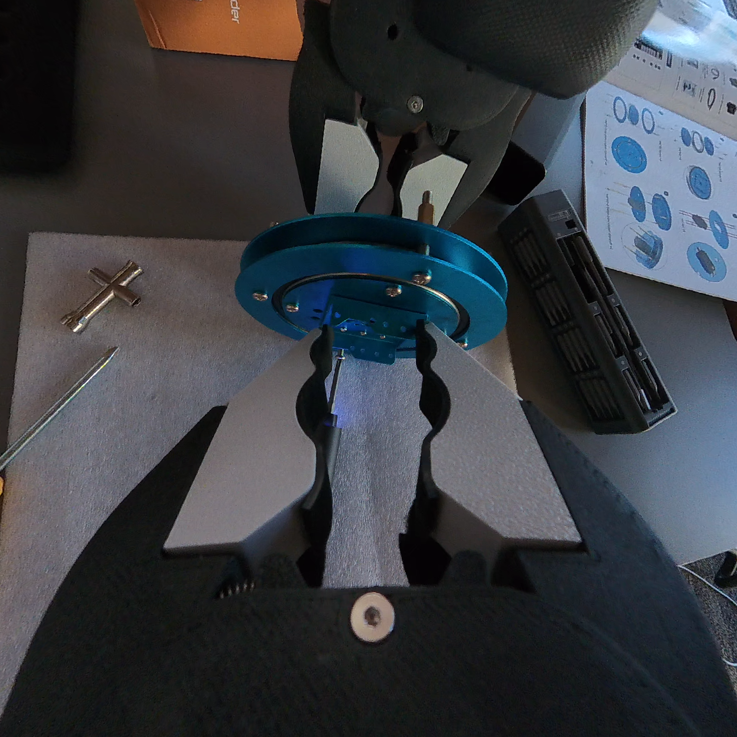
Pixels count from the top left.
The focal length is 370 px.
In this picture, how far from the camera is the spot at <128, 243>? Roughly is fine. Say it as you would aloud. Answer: Twenty-one centimetres.
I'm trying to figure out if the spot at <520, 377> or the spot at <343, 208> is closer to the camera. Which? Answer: The spot at <343, 208>.
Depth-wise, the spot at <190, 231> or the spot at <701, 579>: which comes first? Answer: The spot at <190, 231>.
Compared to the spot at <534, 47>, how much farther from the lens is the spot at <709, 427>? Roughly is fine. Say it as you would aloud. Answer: Twenty-three centimetres.
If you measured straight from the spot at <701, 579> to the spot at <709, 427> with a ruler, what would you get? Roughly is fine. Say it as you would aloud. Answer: One hundred twenty centimetres.
